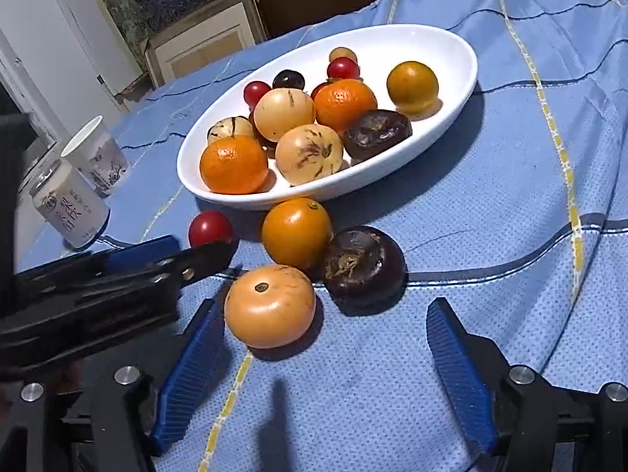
Does moving the paper cup a short way to the right in the image take it farther from the dark fruit seen at x=364, y=270? no
With +z pointing forward from the camera, does the paper cup have the lesser z coordinate compared with the dark fruit seen at x=364, y=270? no
If someone meant to list the paper cup and the red tomato seen at x=210, y=229 from right to left but mistakenly went left to right, which would they name first, the red tomato seen at x=210, y=229 or the paper cup? the paper cup
From the camera's view, to catch the dark fruit seen at x=364, y=270 before it topples sideways into the red tomato seen at x=210, y=229, put the support on its right or left side? left
If the paper cup and the orange-yellow fruit seen at x=297, y=233 swapped places, would the paper cup end up closer to the camera than it is now? yes
